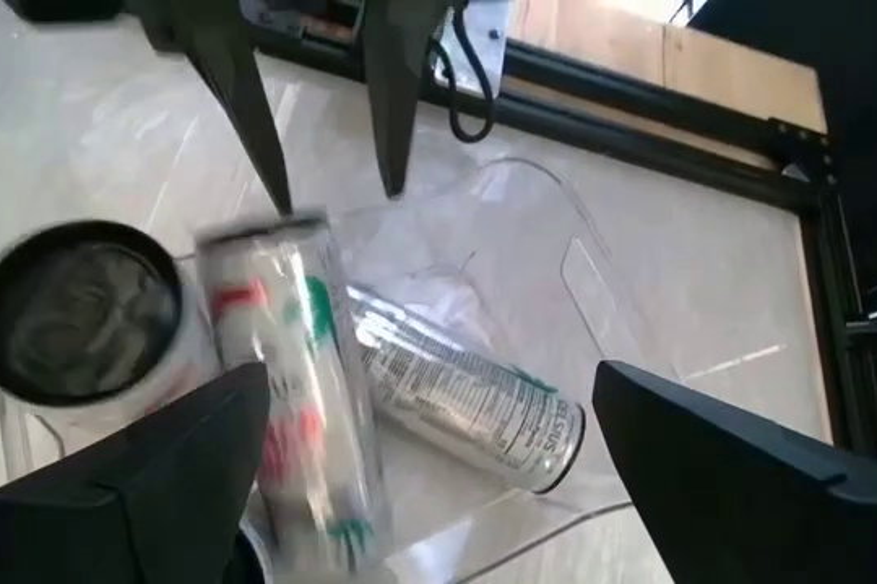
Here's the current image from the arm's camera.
- What is the projected distance from the fingertips to the soda can at <272, 278> along the approach direction? Answer in a sentence.
- The soda can at <272, 278> is 9.9cm ahead.
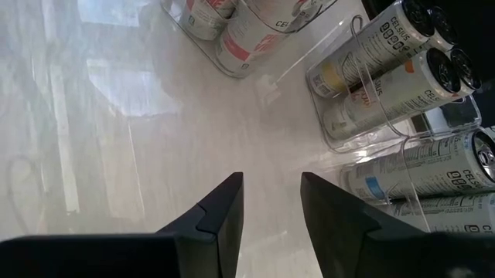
- What is the projected distance from the fingertips to the white soda can at <248, 41> along the approach direction? Answer in a sentence.
- The white soda can at <248, 41> is 18.8cm ahead.
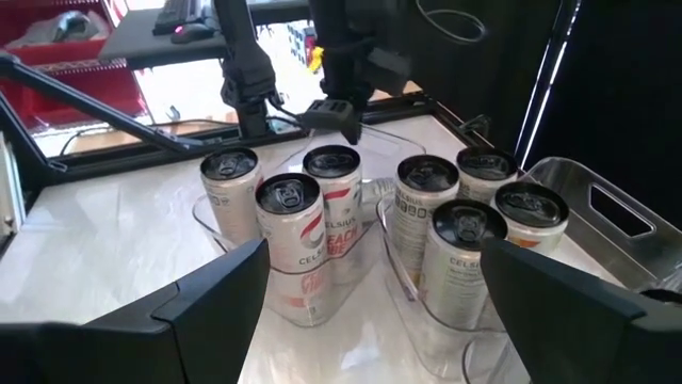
- What is the projected distance from the fingertips to the white soda can at <333, 160> along the approach direction? Answer in a sentence.
- The white soda can at <333, 160> is 22.1cm ahead.
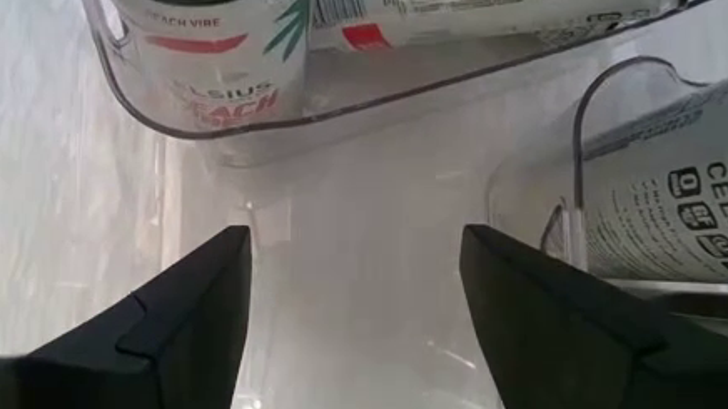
- What is the projected distance from the fingertips to the white soda can at <708, 179> along the approach direction? Answer in a sentence.
- The white soda can at <708, 179> is 2.2cm ahead.
